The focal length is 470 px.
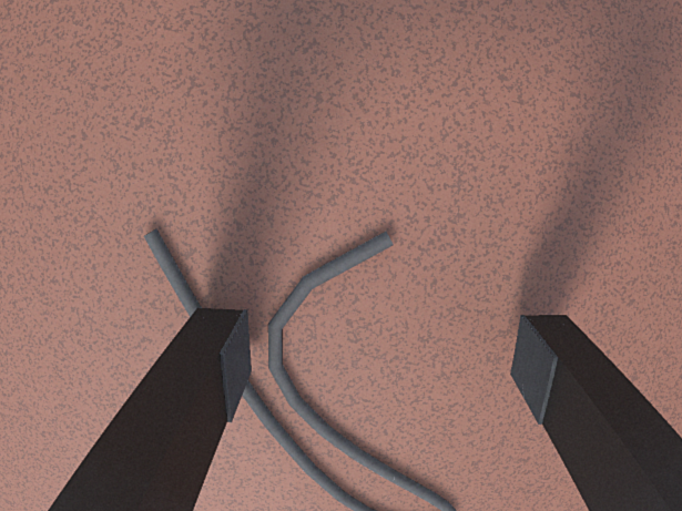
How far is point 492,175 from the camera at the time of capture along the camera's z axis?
0.413ft

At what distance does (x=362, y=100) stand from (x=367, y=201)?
0.03 metres

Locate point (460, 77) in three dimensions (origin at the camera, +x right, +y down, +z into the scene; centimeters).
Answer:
(3.2, -4.8, 11.8)

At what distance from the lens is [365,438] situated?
148mm

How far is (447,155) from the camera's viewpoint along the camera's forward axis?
0.407ft

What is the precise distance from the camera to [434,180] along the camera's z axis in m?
0.13

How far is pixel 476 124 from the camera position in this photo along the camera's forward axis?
12.2 cm

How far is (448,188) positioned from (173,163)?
0.08 meters

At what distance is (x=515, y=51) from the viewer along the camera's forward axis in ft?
0.38

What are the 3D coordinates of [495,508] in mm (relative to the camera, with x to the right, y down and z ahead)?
(60, 100, 161)

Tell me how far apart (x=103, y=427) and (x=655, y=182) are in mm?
204

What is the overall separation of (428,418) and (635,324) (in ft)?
0.26

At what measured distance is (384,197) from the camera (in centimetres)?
12.7

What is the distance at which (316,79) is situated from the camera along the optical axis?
118 mm

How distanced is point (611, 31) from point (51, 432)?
234mm

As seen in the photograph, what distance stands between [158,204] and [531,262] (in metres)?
0.11

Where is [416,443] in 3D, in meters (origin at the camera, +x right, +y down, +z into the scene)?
(0.025, 0.064, 0.150)

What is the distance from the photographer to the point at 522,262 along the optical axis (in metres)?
0.13
